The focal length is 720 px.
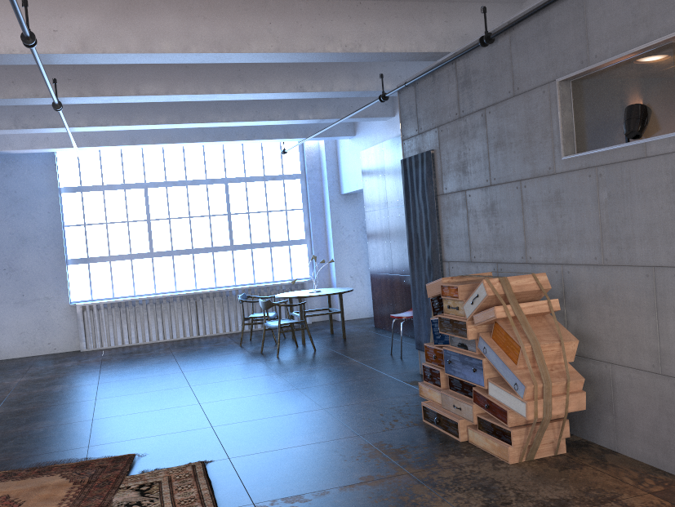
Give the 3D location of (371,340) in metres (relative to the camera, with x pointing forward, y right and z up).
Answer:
(11.35, 0.54, -1.37)

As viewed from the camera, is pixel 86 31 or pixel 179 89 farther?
pixel 179 89

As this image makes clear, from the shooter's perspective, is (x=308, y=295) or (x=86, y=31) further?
(x=308, y=295)

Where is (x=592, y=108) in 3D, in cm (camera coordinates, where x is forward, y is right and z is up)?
(519, 184, 104)

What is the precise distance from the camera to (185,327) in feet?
44.8

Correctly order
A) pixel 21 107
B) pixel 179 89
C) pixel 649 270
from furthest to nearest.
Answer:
pixel 21 107 → pixel 179 89 → pixel 649 270

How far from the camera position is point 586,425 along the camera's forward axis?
5.41 metres

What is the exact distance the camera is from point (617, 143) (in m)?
4.97

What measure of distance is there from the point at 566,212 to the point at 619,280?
2.43ft

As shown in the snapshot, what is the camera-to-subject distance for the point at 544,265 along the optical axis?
5.76 meters

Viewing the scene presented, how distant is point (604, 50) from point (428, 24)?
2.76 m

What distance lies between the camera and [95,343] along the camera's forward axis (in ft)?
43.3

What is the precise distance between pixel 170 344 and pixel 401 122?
669 cm

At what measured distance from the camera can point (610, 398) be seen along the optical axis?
5.10 m

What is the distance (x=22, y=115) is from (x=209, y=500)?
6.92 metres

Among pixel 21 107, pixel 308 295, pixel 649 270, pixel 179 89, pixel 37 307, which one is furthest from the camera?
pixel 37 307

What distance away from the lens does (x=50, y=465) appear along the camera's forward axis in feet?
19.7

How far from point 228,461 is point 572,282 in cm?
300

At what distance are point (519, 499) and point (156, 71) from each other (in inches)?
244

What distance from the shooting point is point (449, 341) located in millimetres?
6009

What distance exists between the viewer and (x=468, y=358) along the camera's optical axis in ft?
18.3

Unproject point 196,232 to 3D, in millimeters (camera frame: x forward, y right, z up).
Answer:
(14028, -2729, 409)

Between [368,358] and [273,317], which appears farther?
[273,317]
